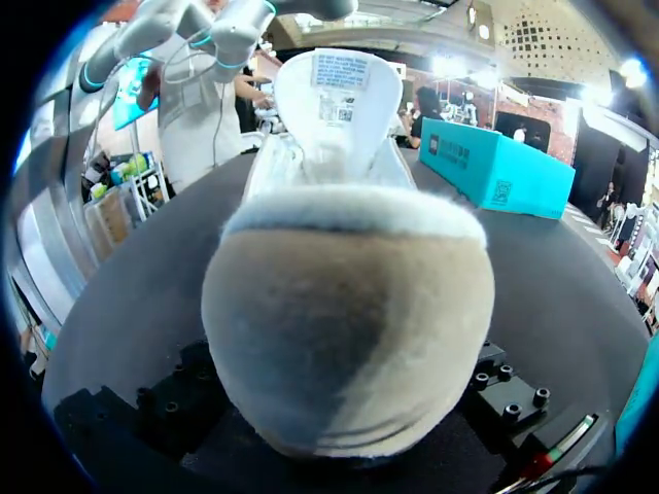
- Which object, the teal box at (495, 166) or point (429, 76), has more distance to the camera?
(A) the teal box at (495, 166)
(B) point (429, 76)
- B
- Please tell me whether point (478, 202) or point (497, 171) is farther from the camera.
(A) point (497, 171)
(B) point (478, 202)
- B
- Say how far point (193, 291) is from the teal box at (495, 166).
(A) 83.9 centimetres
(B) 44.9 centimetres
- B
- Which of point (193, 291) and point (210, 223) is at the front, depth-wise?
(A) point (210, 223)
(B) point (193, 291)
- B
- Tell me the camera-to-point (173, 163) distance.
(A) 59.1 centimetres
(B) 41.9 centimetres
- A
